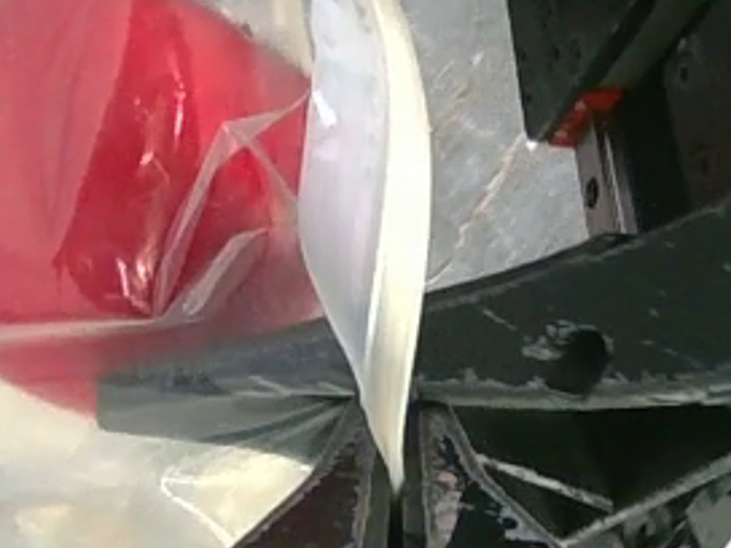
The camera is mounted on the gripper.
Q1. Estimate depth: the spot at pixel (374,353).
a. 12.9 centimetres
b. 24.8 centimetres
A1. a

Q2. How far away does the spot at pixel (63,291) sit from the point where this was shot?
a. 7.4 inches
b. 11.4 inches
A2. a

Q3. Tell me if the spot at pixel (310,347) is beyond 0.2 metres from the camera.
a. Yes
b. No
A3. b

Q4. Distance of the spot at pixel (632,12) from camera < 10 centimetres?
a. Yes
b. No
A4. b

